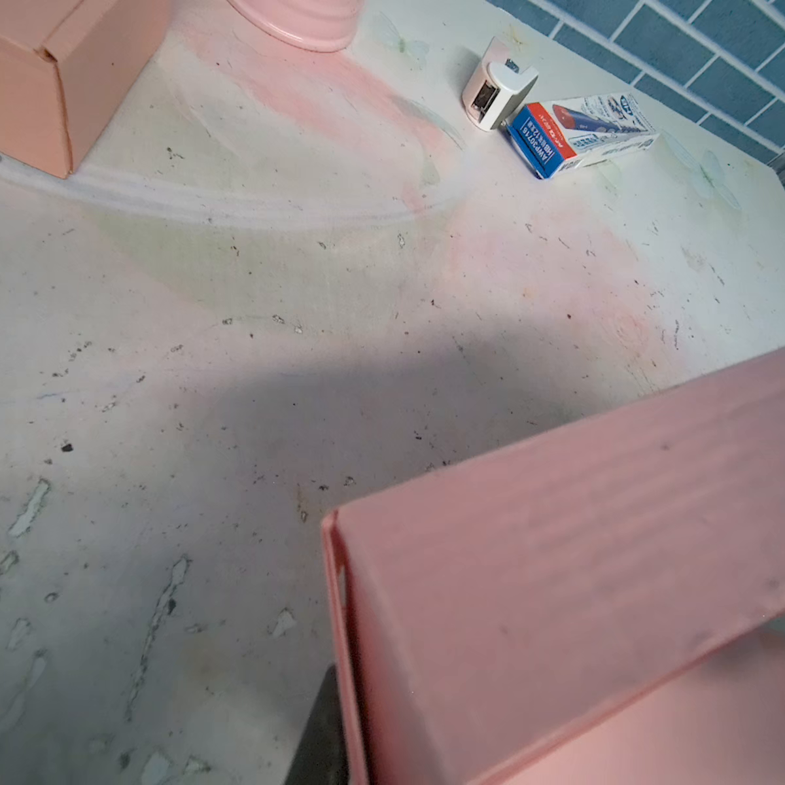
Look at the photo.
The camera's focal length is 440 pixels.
Say whether the box at <567, 135> is less than 830 millimetres from the pincer tips.
yes
